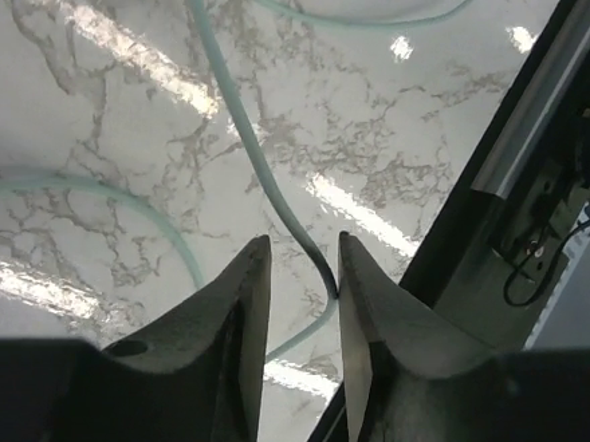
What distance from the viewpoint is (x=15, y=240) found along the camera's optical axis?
0.554 ft

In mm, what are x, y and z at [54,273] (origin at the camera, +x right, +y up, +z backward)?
(-81, -18, -179)

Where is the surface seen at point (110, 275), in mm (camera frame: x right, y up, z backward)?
(-66, -19, -191)

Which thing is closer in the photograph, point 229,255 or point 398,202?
point 229,255

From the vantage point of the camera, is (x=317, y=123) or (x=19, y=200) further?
(x=317, y=123)

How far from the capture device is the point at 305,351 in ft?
0.849

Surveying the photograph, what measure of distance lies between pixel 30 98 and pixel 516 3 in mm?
240

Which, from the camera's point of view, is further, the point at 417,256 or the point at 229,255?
the point at 417,256

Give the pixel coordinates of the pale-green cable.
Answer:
[229, 99]

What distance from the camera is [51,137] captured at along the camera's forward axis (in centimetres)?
16.5

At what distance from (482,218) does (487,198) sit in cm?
1.3

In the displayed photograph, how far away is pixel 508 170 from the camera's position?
0.308 meters

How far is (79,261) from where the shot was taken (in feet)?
0.600

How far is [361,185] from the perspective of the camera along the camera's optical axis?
24.5 cm

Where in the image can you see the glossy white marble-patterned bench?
(6, 129)

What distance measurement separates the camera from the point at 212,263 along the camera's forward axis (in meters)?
0.213

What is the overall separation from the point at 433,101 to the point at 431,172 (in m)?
0.037

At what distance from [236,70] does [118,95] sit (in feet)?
0.145

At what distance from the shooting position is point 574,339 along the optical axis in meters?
0.428
